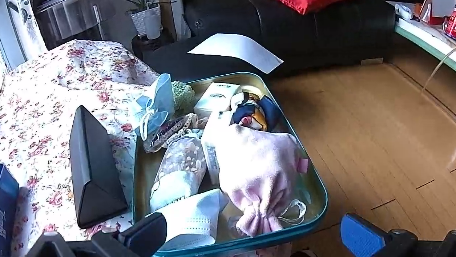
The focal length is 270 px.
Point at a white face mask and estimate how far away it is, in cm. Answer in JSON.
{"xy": [194, 217], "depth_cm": 22.0}
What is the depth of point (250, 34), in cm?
95.9
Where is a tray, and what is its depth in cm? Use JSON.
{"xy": [321, 196], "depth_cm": 26.6}
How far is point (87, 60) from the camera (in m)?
0.57
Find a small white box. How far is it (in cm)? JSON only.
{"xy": [216, 98], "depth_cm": 39.9}
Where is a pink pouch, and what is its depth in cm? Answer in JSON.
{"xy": [261, 171], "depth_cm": 23.3}
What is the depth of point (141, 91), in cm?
43.8
